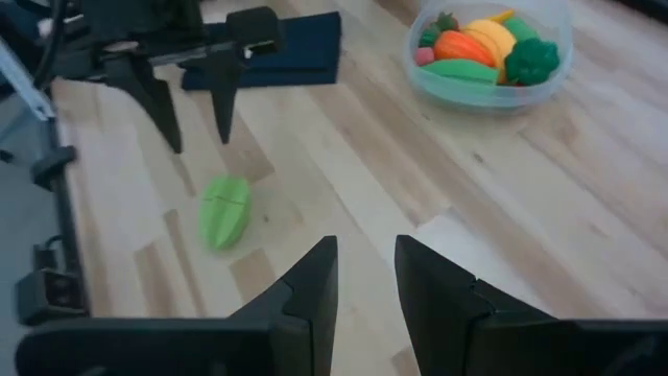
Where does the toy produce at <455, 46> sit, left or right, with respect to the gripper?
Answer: right
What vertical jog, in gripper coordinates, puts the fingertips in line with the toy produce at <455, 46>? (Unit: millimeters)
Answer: up by 74 millimeters
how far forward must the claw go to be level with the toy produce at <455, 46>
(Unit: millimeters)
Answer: 323 millimeters
